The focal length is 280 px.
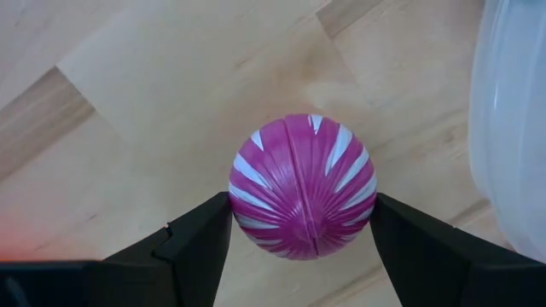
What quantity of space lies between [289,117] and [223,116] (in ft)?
0.104

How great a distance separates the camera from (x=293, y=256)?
0.335 ft

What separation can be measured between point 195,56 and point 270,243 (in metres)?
0.079

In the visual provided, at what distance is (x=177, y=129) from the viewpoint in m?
0.120

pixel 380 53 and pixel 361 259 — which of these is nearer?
pixel 380 53

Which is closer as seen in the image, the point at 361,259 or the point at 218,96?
the point at 218,96

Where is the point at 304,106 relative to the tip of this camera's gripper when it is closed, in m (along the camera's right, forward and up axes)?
(0.002, 0.010, 0.041)

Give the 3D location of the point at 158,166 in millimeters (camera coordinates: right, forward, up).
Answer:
(-53, 125, -5)

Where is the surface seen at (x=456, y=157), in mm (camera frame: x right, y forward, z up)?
(85, 129, -1)

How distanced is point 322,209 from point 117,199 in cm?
9.6

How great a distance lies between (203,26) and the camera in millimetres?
109

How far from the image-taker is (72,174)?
0.124m

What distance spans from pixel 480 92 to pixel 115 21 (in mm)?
154

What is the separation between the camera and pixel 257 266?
142 millimetres

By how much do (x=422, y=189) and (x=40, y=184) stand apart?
179mm

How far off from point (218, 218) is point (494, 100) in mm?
126

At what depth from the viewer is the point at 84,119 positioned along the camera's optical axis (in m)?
0.117

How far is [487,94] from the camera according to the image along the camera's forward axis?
119 millimetres

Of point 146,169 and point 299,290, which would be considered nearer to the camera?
point 146,169

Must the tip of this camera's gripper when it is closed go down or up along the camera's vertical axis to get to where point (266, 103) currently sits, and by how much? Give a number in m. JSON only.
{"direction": "up", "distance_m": 0.042}

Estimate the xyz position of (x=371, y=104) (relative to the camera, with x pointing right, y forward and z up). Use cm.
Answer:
(4.2, 12.0, 2.3)

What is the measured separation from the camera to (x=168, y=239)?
0.219 feet

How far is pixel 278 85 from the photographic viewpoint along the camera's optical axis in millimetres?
117

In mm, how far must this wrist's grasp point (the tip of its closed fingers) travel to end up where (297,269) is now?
52

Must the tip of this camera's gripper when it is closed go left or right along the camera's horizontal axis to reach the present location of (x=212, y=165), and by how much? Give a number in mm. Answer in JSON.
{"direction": "left", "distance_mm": 39}
